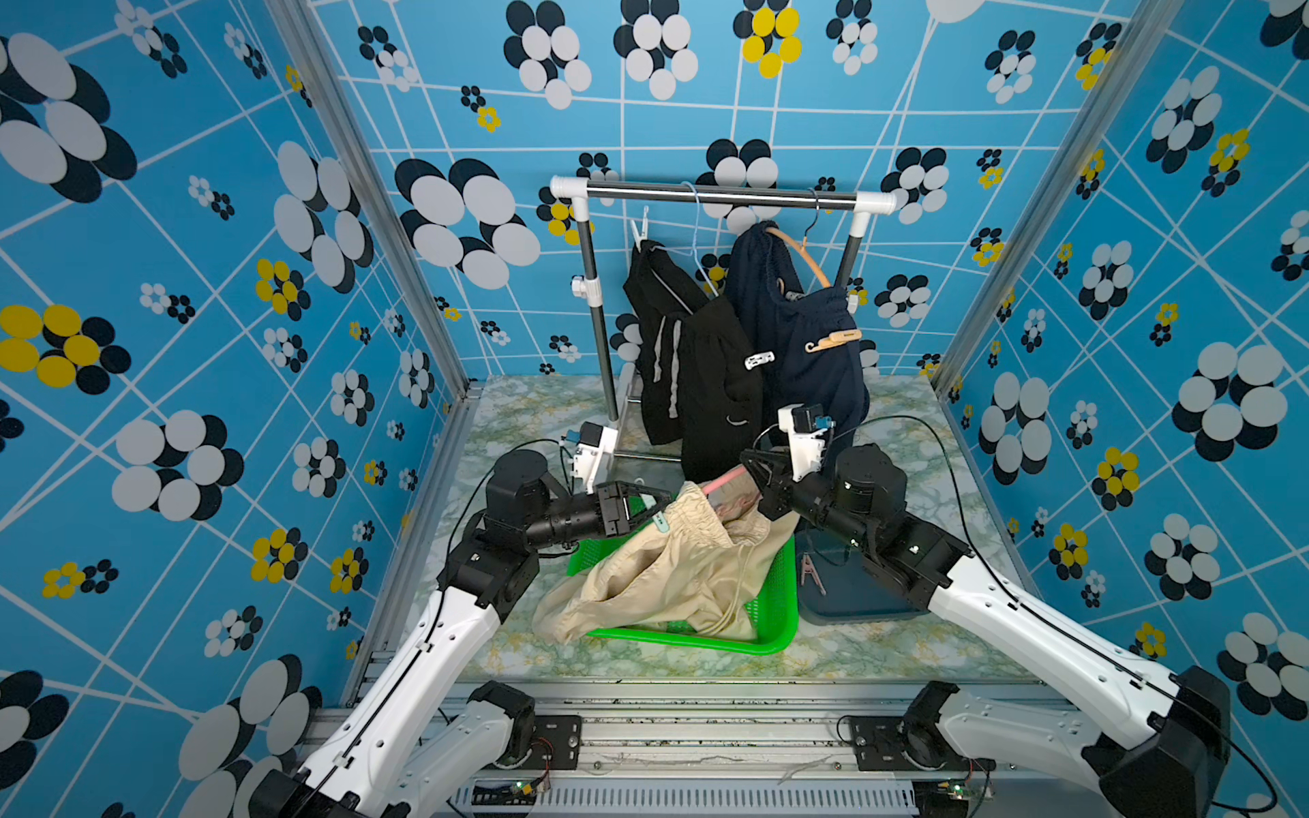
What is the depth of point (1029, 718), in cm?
54.4
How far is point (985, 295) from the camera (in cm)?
104.7
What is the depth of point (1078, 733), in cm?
49.0
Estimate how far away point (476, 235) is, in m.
0.975
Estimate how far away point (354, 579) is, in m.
0.870
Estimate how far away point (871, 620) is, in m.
0.851
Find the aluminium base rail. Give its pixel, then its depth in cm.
(650, 750), 75.8 cm
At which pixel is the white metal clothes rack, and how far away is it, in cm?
(587, 286), 82.4 cm
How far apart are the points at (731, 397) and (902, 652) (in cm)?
52.0
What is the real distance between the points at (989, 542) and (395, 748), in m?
1.004
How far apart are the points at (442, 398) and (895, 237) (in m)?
1.051
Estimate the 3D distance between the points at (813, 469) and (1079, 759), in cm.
36.7
